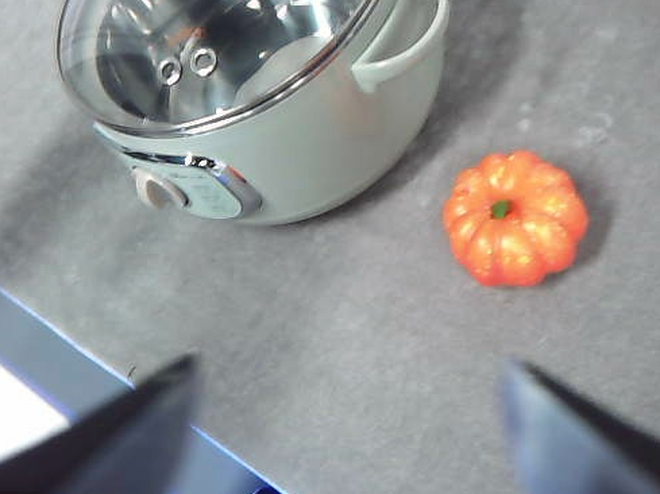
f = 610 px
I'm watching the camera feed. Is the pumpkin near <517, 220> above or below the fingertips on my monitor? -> above
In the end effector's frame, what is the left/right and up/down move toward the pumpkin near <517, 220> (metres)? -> 0.094 right; 0.036 down
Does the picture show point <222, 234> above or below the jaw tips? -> above
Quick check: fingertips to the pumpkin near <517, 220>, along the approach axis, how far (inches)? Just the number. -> 8.4
